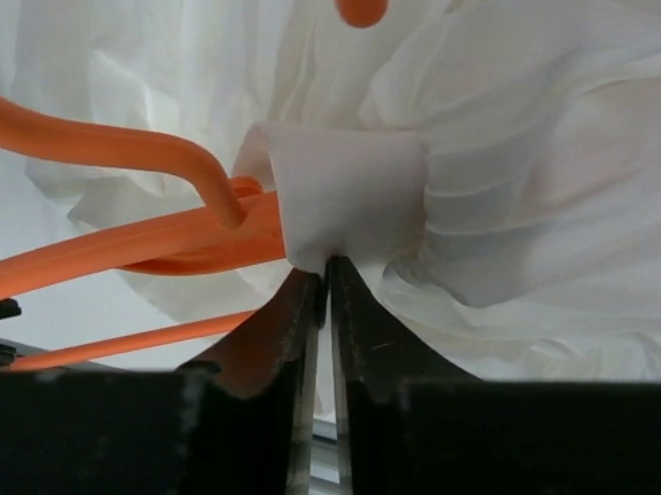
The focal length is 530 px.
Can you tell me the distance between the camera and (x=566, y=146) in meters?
0.184

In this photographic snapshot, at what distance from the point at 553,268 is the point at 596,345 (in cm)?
3.9

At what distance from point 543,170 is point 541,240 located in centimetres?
2.7

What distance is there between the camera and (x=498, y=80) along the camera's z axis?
180 millimetres

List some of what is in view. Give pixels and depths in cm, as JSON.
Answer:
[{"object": "skirt", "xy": [586, 126], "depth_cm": 18.2}]

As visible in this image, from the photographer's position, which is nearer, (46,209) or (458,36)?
(458,36)

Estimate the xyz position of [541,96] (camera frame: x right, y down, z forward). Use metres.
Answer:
(0.073, -0.052, 0.180)

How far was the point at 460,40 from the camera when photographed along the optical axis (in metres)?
0.183

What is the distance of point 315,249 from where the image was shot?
154 millimetres

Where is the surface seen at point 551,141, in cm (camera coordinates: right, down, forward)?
(7.8, -3.7, 18.4)

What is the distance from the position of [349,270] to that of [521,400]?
0.335 feet

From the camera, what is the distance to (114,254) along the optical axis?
0.132 metres

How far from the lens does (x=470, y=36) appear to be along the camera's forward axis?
18.2cm

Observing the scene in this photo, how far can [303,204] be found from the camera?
0.488ft

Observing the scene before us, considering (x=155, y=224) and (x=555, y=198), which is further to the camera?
(x=555, y=198)

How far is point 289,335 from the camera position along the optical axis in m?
0.098

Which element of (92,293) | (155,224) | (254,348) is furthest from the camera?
(92,293)

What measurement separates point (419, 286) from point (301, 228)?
7.2cm
